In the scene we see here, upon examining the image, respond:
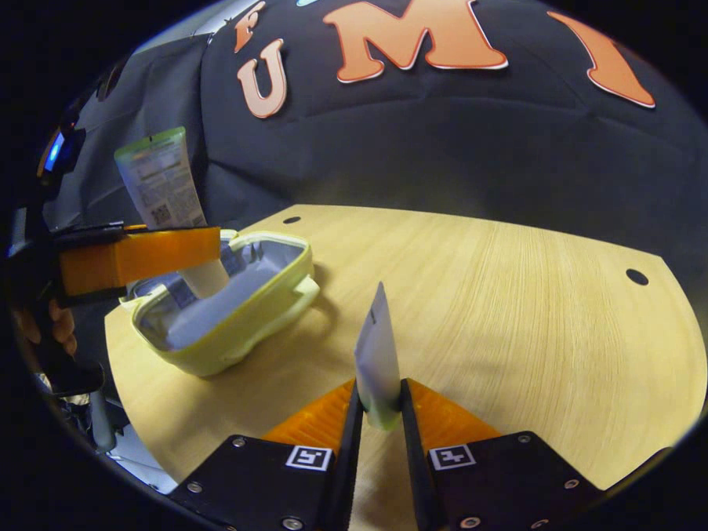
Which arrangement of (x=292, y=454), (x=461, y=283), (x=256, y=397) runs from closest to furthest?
(x=292, y=454) → (x=256, y=397) → (x=461, y=283)

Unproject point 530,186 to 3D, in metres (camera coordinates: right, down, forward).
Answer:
(0.340, -0.182, 0.383)

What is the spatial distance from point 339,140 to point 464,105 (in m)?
0.321

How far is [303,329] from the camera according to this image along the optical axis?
1.059 ft

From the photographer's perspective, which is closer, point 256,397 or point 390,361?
point 390,361

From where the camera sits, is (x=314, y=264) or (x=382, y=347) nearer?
(x=382, y=347)

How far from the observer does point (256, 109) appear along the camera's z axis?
61.8 centimetres

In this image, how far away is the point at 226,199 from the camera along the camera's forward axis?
936 millimetres

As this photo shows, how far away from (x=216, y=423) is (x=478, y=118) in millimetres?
665

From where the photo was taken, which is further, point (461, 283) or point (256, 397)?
point (461, 283)

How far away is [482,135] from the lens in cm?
37.3

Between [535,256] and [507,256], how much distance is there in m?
0.054

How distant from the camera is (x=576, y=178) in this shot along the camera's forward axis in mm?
304

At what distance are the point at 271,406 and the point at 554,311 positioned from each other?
372 mm

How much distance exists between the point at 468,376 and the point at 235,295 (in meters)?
0.387

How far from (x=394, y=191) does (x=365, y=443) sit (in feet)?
1.883

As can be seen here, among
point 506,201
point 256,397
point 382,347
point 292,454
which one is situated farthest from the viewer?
point 506,201

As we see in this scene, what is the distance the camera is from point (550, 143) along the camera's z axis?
0.296 meters

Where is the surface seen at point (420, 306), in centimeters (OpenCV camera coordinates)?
(8.8, 6.1, 32.3)

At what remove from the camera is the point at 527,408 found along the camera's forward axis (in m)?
0.161

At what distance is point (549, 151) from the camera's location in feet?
1.018

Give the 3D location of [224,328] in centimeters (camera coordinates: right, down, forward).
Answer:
(-14.1, 7.4, 24.0)

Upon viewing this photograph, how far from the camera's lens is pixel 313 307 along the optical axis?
36.0 centimetres
